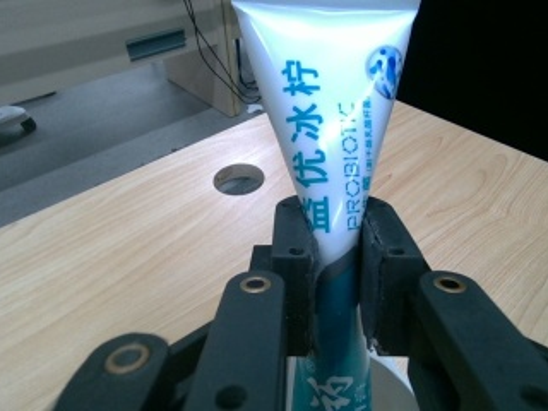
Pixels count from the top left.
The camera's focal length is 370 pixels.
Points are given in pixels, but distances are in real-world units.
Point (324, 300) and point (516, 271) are 0.247 m apart.
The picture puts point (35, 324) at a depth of 0.256 m.
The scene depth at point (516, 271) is 0.269 m.
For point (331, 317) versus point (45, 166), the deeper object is point (45, 166).
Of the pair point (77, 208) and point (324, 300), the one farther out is point (77, 208).
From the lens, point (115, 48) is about 1.240 m away.
